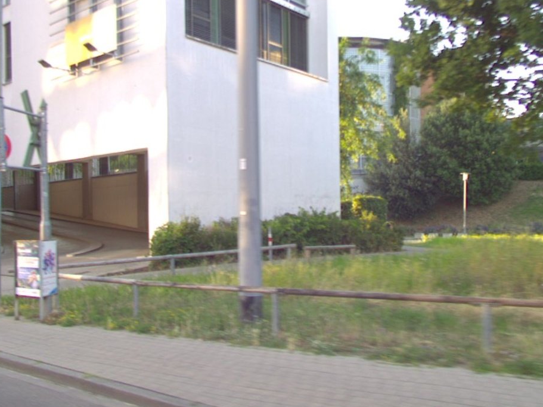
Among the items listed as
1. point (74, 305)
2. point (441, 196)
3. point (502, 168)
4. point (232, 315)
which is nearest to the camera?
point (232, 315)

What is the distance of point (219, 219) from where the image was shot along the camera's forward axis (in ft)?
64.7

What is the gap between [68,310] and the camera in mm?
9612

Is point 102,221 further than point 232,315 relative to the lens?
Yes

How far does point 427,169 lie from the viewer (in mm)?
50668

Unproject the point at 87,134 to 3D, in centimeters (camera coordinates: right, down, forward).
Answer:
(-641, -235, 2066)

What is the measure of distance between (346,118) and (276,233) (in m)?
12.2

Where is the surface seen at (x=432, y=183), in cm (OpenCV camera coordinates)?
(1346, -162, 5046)

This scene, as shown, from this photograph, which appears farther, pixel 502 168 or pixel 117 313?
pixel 502 168

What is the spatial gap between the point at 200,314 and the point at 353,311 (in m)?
2.33

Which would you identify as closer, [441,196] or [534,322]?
[534,322]

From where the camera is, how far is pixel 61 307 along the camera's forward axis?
10032mm

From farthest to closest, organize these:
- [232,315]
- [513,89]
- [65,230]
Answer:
1. [65,230]
2. [513,89]
3. [232,315]

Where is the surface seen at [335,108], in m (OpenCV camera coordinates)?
(2.67, -3.88, 25.48)

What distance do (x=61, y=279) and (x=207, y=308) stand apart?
8.66ft

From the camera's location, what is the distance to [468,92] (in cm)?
1420

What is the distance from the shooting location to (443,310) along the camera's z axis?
8.46 metres

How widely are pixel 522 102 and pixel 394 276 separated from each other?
25.2 ft

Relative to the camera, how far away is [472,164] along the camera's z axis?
50340 millimetres

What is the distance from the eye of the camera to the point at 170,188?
18.1 metres

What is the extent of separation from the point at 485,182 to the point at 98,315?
44.8 m

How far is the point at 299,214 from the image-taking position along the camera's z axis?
2319cm

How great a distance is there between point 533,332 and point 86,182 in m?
32.9
